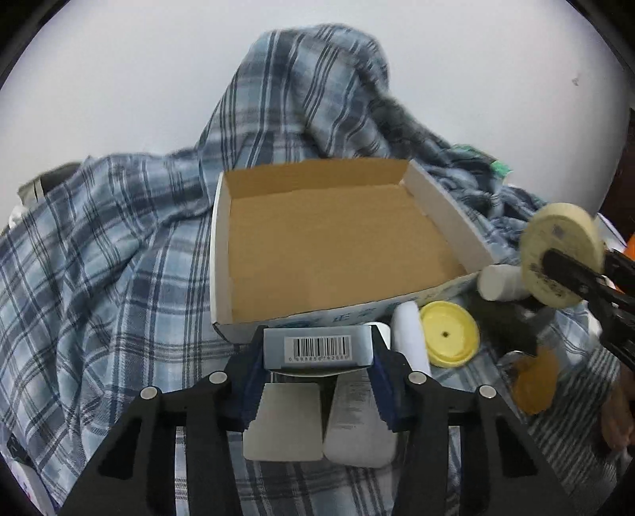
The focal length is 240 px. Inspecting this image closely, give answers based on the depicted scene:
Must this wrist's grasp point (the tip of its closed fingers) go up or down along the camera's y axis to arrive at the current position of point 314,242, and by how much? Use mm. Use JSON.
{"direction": "up", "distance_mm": 61}

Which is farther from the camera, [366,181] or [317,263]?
[366,181]

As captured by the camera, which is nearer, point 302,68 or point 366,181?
point 302,68

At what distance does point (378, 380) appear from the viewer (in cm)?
8.7

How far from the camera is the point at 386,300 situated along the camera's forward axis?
0.512 ft

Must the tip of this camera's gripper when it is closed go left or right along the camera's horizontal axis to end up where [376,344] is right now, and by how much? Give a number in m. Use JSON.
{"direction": "right", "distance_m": 0.026}

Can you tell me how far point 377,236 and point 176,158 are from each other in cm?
28.0

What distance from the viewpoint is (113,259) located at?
0.178 m

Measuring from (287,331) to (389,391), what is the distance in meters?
0.048

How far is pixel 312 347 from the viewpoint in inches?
3.90

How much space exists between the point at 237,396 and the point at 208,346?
0.111 metres

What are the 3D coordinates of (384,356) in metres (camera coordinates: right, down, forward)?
(0.027, 0.036, 0.092)

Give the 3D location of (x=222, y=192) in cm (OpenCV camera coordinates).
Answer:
(-9.5, -7.6, 22.5)

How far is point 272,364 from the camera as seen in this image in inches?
3.72

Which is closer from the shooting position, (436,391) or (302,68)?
(436,391)

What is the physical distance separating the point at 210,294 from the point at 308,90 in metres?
0.210

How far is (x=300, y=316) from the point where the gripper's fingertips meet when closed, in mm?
20

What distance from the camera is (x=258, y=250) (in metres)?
0.229

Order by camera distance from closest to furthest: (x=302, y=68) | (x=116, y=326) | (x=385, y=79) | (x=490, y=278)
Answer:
(x=116, y=326)
(x=490, y=278)
(x=302, y=68)
(x=385, y=79)

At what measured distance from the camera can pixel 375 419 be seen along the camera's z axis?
104 mm

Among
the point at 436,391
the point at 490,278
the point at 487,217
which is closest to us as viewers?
the point at 436,391

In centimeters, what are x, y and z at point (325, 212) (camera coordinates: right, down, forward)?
(0.9, -6.3, 27.3)

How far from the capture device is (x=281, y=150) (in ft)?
0.798

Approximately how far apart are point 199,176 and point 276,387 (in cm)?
22.7

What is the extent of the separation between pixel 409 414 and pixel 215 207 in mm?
207

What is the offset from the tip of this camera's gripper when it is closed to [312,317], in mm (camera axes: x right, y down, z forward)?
(-2, -4, 18)

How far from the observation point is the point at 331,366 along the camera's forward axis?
0.097 m
